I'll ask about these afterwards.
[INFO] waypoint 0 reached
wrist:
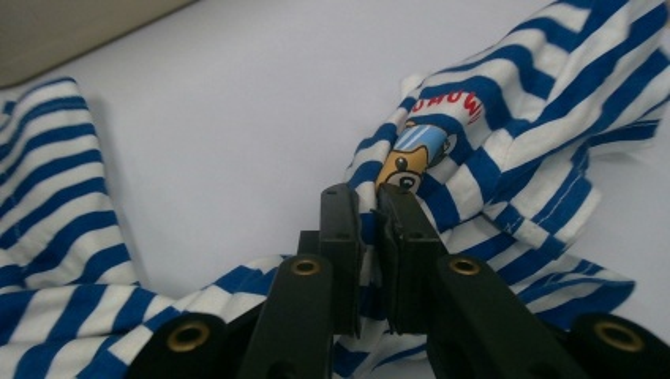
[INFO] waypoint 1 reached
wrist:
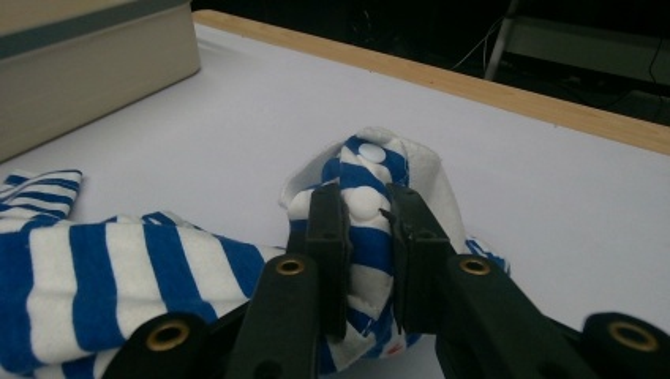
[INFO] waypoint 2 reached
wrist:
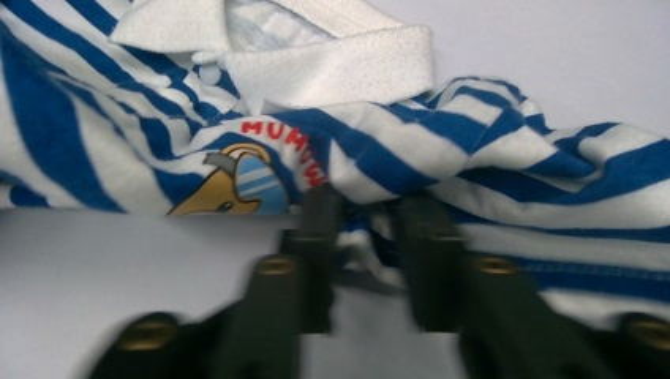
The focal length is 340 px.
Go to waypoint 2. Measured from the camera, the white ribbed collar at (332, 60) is 105 mm away.
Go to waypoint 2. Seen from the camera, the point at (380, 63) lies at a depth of 106 mm.
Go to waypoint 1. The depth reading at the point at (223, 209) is 242 mm.
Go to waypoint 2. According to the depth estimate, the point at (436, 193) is 93 mm from the camera.
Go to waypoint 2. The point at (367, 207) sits 91 mm from the camera.
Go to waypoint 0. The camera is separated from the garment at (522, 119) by 120 mm.
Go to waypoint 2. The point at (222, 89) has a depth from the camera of 110 mm.
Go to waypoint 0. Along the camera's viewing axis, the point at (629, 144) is 166 mm out.
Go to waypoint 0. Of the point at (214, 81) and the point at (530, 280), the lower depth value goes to the point at (530, 280).
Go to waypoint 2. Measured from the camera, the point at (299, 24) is 124 mm away.
